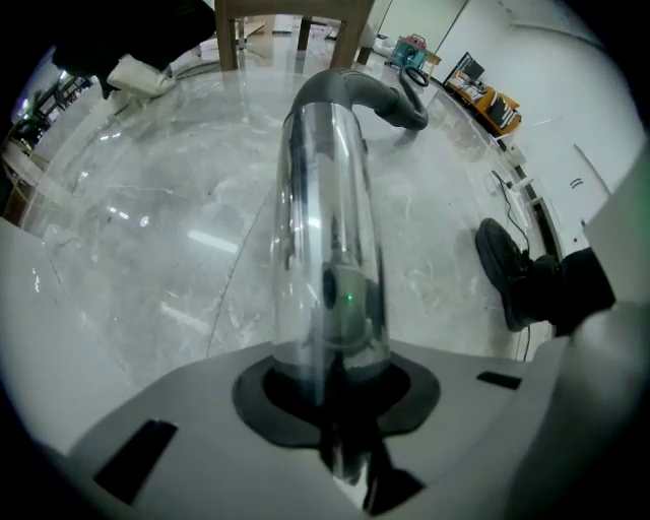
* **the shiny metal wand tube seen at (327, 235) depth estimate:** 5.6 cm
